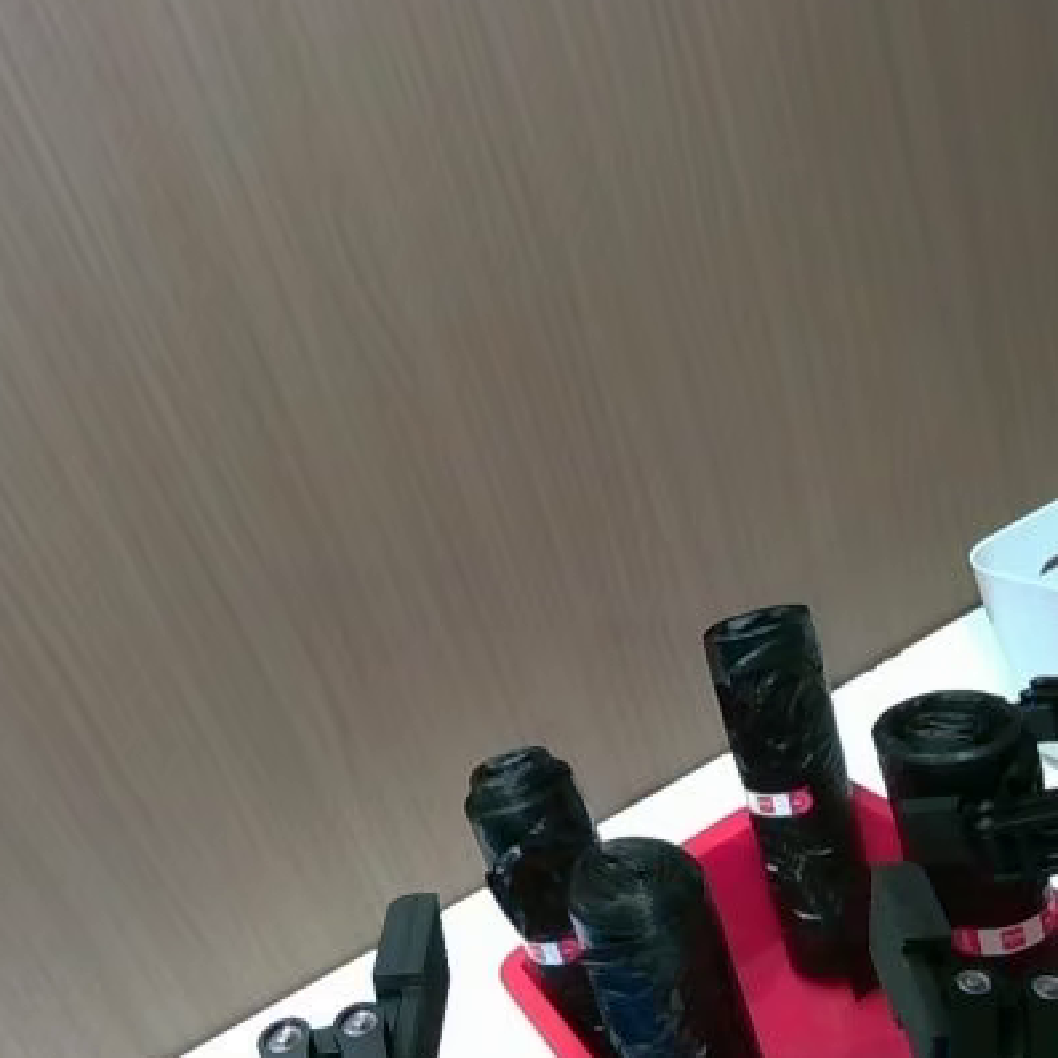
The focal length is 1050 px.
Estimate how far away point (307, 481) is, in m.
0.523
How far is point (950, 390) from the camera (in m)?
0.706
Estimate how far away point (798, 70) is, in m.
0.606
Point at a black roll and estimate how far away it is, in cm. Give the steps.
Location: (648, 928)
Edges: (600, 1013), (735, 970)
Apparent span = sqrt((735 - 600)**2 + (1013 - 970)**2) = 142 px
True span ~ 4.1 cm
Distance from the camera = focal length * true span / apparent span = 1050 * 4.1 / 142 = 30.3 cm
